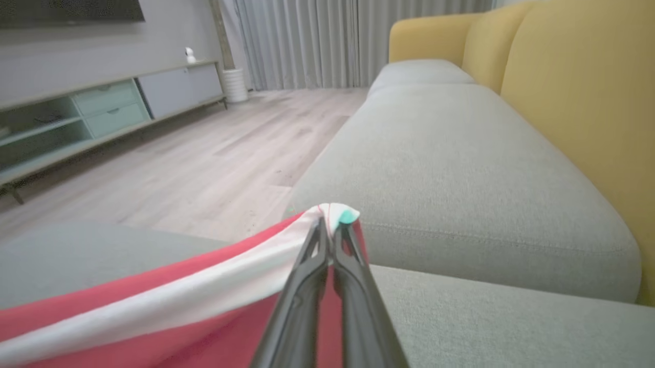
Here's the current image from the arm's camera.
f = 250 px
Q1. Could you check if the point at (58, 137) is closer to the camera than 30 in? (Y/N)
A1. N

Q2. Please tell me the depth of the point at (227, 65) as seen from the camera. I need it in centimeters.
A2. 291.9 cm

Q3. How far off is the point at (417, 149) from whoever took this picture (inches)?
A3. 20.8 in

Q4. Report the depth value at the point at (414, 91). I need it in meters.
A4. 1.004 m

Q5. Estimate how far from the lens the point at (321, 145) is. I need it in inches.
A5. 62.9 in

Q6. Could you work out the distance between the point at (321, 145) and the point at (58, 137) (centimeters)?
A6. 171.5 cm

